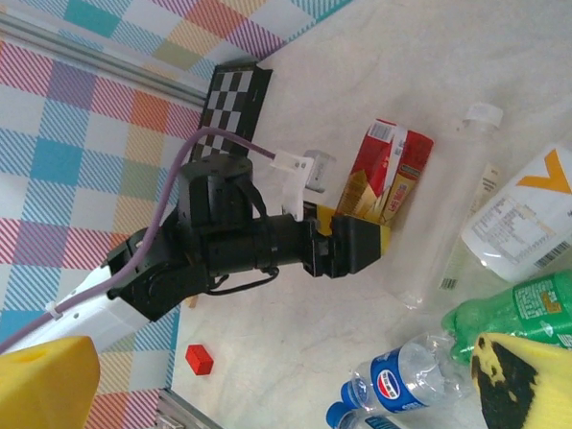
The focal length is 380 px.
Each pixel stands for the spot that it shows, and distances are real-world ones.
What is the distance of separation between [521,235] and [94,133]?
2.738 ft

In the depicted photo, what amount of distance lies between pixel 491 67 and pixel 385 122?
12.2 centimetres

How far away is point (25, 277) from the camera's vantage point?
0.727 meters

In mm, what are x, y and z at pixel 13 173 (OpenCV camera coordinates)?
(-538, -82, 726)

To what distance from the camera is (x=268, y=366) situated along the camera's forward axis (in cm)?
59.0

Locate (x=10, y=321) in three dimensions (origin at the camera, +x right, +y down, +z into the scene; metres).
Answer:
(-0.529, 0.204, 0.706)

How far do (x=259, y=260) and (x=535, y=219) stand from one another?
236 millimetres

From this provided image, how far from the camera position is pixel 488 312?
0.309 meters

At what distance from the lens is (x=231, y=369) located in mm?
667

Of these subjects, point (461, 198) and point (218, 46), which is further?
point (218, 46)

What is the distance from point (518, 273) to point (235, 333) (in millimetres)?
495

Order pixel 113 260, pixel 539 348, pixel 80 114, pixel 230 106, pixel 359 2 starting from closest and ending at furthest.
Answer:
pixel 539 348, pixel 113 260, pixel 359 2, pixel 230 106, pixel 80 114

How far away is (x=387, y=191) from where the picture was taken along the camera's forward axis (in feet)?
1.334

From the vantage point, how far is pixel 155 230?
35.4 cm

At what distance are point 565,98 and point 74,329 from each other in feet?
1.591

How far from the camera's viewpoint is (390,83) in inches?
19.51

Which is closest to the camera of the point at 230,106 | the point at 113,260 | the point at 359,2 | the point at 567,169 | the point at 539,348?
the point at 539,348

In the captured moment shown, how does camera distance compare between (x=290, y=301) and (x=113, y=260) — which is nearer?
(x=113, y=260)

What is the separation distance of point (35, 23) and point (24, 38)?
3.9cm

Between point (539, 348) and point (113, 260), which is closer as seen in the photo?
point (539, 348)

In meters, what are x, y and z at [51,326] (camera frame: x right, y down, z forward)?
(-0.212, 0.102, 0.334)

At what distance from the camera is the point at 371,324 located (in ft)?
1.492

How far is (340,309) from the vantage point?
49.8 centimetres
